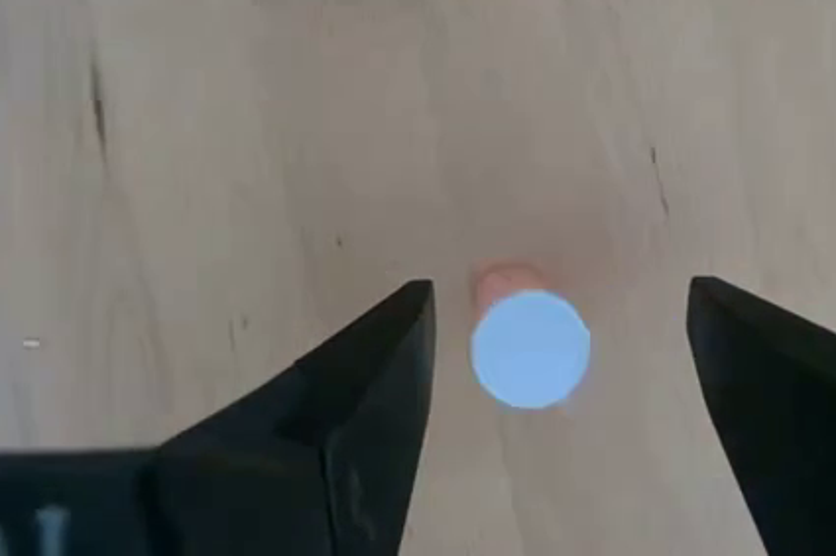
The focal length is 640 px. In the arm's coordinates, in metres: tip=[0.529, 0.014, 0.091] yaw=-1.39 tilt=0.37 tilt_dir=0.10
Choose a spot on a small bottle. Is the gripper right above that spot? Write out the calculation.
Small bottle: pixel (532, 336)
Spot straight below the gripper: (537, 262)
Offset right in the picture ~ -0.005 m
Offset up in the picture ~ -0.011 m
Picture right, in the arm's axes = (cos(yaw), sin(yaw)) = (cos(-1.39), sin(-1.39)) = (0.180, -0.984)
Picture up, in the arm's axes = (-sin(yaw), cos(yaw)) = (0.984, 0.180)
Move = offset right * picture right + offset up * picture up = -0.005 * (0.180, -0.984) + (-0.011) * (0.984, 0.180) = (-0.012, 0.003) m
Target = tip + move = (0.529, 0.014) + (-0.012, 0.003) = (0.517, 0.017) m
Distance to move = sqrt((-0.012)**2 + 0.003**2) = 0.012 m
Lined up (within 0.02 m)? 0.012 < 0.02, so yes
